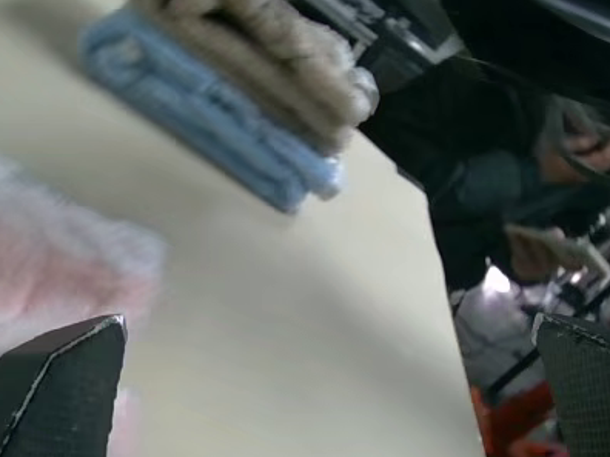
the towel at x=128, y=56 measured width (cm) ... 3.9
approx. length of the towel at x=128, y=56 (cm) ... 15.7
